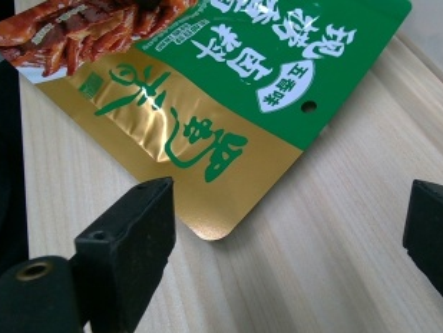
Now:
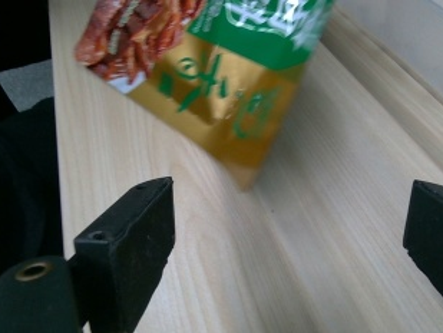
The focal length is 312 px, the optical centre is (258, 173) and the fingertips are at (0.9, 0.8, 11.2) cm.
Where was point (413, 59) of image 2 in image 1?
[410, 27]
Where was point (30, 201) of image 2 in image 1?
out of view
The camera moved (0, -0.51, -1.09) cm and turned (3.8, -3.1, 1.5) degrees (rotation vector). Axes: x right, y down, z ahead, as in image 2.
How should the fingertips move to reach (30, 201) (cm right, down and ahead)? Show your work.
In image 1: out of view, so can't triangulate
Depth by eye ≈ 24.8 cm
Right of the camera ≈ -18.3 cm
Down from the camera ≈ 2.3 cm
From the fingertips = (right, down, depth) − fingertips = (-18.3, 2.3, 24.8) − (0.9, 0.8, 11.2) = (-19.2, 1.5, 13.6) cm
Would the fingertips close on that exact spot? no
